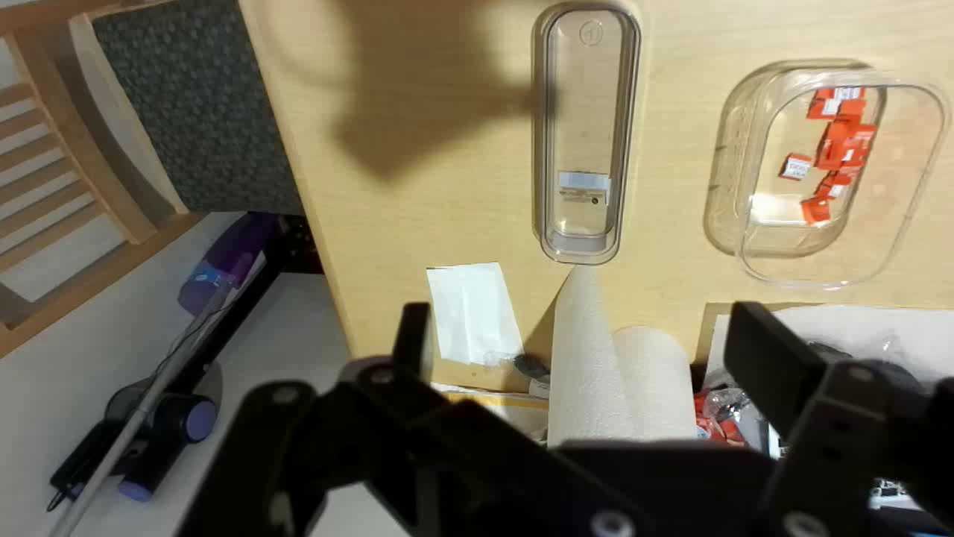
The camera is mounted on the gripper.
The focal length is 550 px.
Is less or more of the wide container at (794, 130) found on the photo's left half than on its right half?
less
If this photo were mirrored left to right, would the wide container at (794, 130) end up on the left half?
yes
